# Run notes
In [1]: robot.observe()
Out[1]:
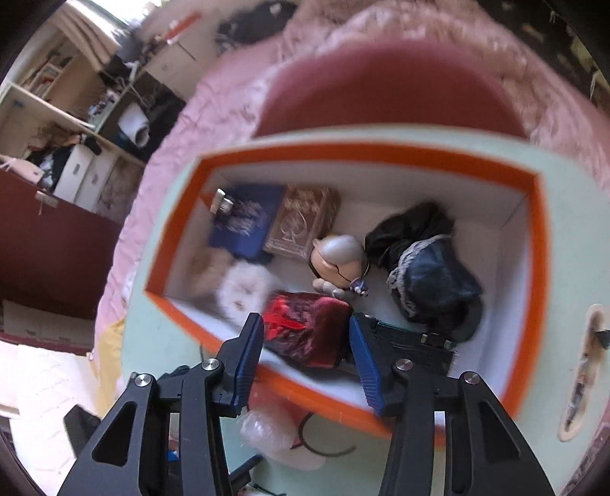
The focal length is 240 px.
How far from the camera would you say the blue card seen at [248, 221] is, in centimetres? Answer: 19.1
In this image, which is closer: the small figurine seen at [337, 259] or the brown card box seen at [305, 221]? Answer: small figurine
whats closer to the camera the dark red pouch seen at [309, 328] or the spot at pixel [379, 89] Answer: dark red pouch seen at [309, 328]
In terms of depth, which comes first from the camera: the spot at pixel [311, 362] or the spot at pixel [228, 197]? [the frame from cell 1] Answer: spot at pixel [311, 362]
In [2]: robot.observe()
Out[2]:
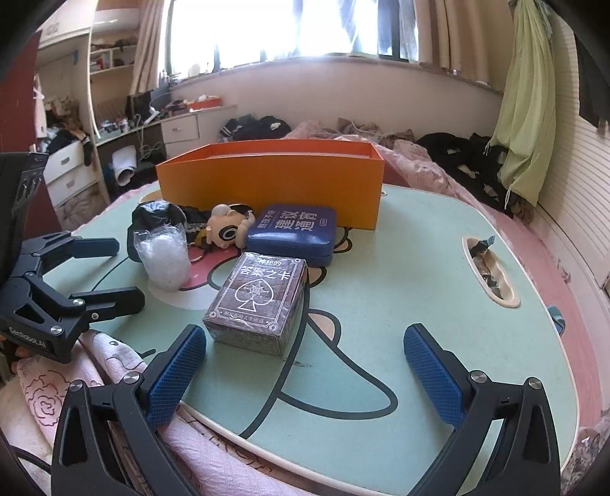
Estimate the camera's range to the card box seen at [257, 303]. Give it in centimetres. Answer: 11.2
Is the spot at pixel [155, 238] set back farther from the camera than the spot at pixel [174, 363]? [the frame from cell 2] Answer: yes
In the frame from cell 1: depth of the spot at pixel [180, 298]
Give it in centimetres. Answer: 18.1
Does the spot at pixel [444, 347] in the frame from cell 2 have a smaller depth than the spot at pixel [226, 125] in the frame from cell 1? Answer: yes
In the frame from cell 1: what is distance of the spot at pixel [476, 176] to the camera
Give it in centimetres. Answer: 9.7
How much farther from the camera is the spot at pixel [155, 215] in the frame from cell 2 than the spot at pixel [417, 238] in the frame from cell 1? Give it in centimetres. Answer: 2.8
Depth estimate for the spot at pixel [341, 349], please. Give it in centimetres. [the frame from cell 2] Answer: 11.3
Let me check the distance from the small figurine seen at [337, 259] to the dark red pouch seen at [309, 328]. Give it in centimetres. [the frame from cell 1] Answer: 4.9
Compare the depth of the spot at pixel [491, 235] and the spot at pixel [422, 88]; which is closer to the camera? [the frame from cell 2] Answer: spot at pixel [491, 235]
